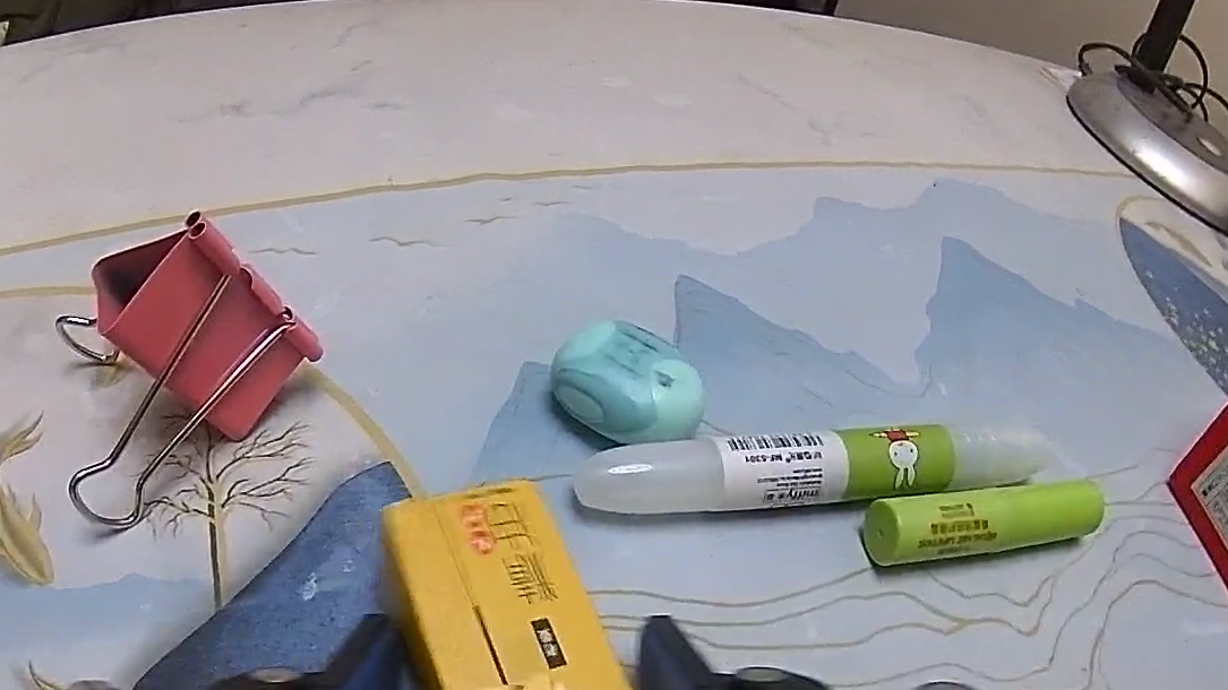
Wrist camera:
1. Towing the green tube and the desk lamp away from the lens together, is the desk lamp the trailing one?
(A) yes
(B) no
(B) no
2. If you walked around to the far side and faced the camera, would the teal eraser be on your right or left relative to the green tube?
(A) left
(B) right
(B) right
3. After rotating the image 180 degrees, does the pink binder clip appear to the left of the green tube?
(A) no
(B) yes
(A) no
4. Which way would a fan aimed from the pink binder clip at the desk lamp push the air, right or left as seen by the camera?
(A) right
(B) left
(A) right
5. In an upside-down mirrored copy of this picture, flipped only top to bottom, which half holds the desk lamp: left or right?
(A) right
(B) left
(A) right
6. Trimming the image upward from its lower edge, which of the green tube or the pink binder clip is the first to be trimmed off?
(A) the pink binder clip
(B) the green tube
(B) the green tube
